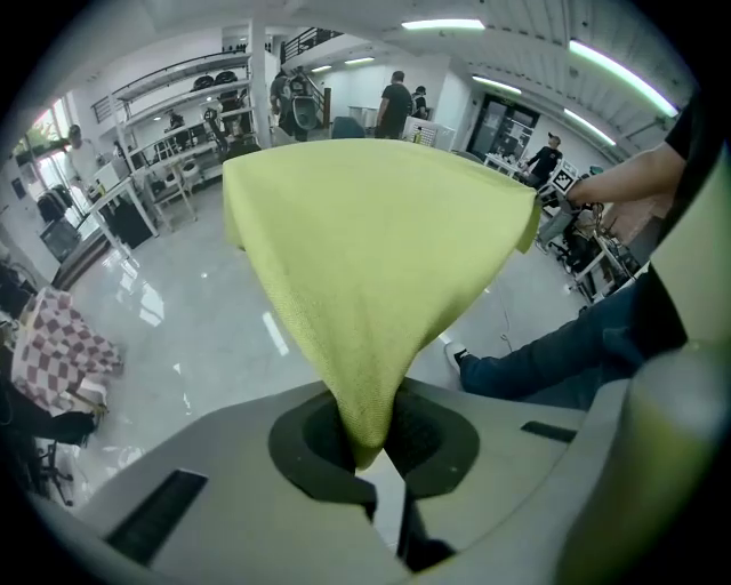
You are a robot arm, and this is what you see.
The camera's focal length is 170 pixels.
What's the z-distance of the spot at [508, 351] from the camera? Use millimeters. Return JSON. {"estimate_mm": 1331}
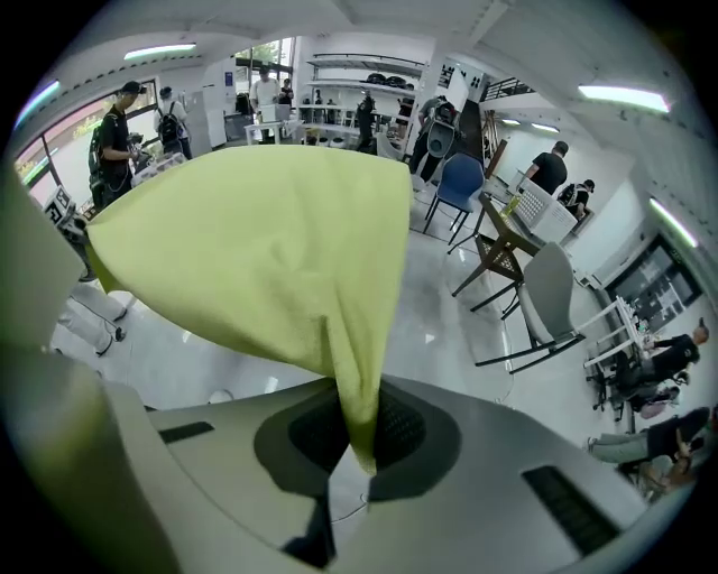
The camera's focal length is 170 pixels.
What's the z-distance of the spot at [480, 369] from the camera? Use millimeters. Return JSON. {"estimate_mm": 1260}
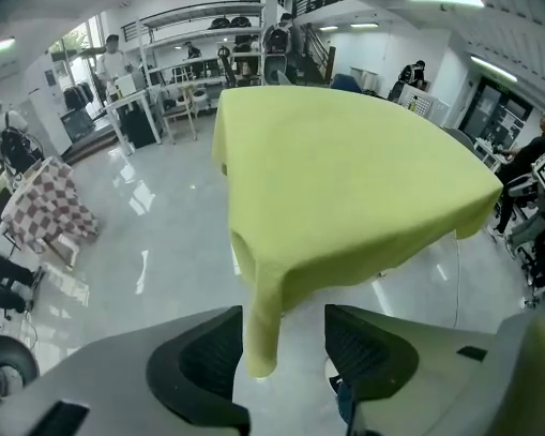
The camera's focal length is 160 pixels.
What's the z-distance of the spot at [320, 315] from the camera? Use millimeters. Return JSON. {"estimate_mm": 1033}
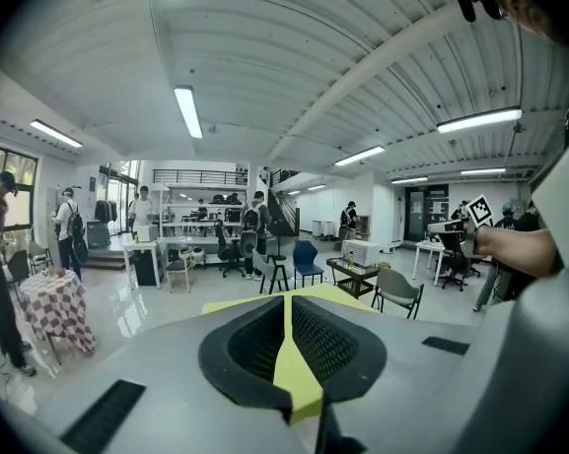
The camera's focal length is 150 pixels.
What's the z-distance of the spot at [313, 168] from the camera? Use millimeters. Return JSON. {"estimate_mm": 5783}
